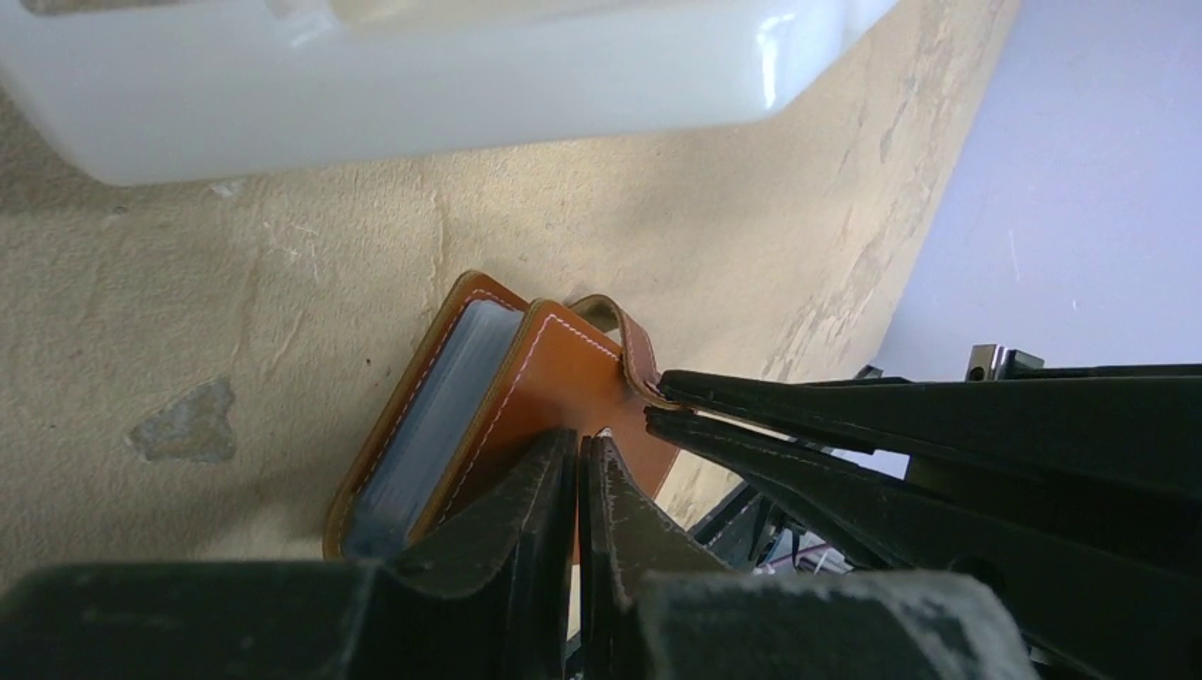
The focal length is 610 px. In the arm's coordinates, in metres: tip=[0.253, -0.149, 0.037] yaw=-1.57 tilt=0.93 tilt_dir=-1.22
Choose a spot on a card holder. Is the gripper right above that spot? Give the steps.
Card holder: pixel (573, 383)
Where the gripper would land: (486, 393)
Error right in the image ≈ 0.006 m
Error up in the image ≈ 0.013 m
Image right, in the arm's axes = (cos(yaw), sin(yaw)) = (cos(-1.57), sin(-1.57)) = (0.001, -1.000)
Image up, in the arm's axes = (-sin(yaw), cos(yaw)) = (1.000, 0.001)
Move = error right · image right + error up · image up = 0.006 · (0.001, -1.000) + 0.013 · (1.000, 0.001) = (0.013, -0.006) m
Goal = tip + move = (0.253, -0.149) + (0.013, -0.006) = (0.266, -0.155) m
Length of the move = √(0.013² + (-0.006)²) = 0.014 m
Lined up (within 0.02 m)? 0.014 < 0.02, so yes
